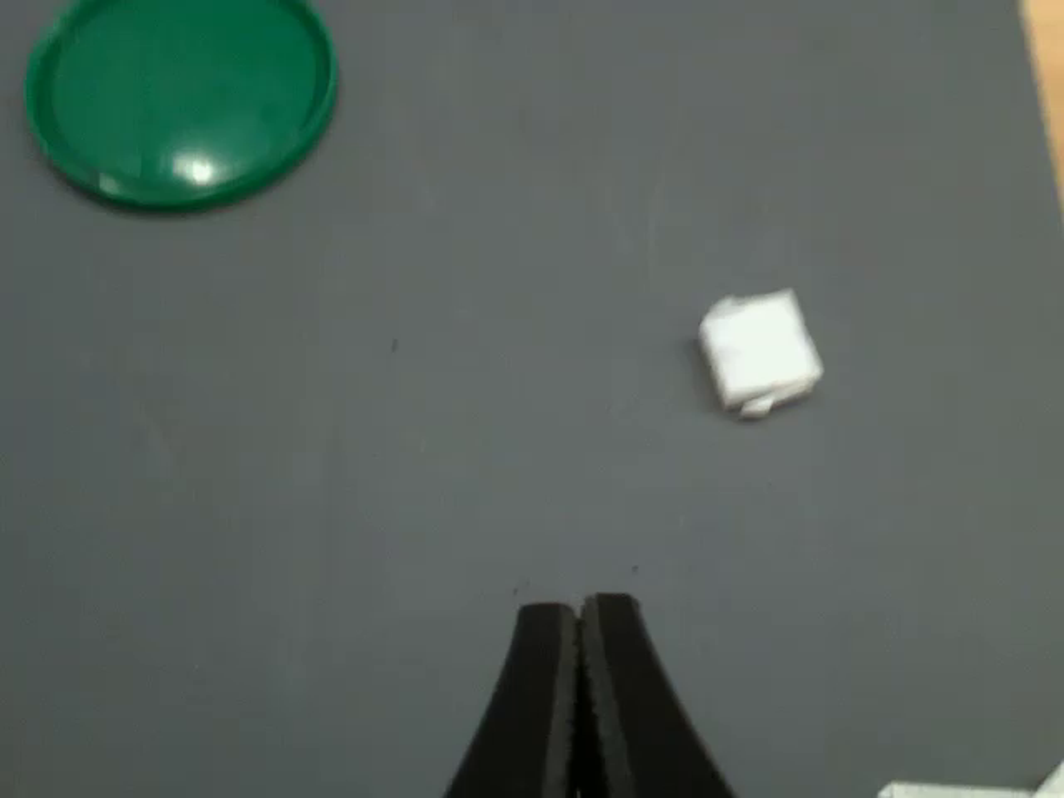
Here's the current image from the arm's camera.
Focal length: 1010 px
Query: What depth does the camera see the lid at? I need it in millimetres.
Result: 293 millimeters.
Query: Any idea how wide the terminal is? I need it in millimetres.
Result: 26 millimeters.
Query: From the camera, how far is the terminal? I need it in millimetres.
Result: 255 millimeters.
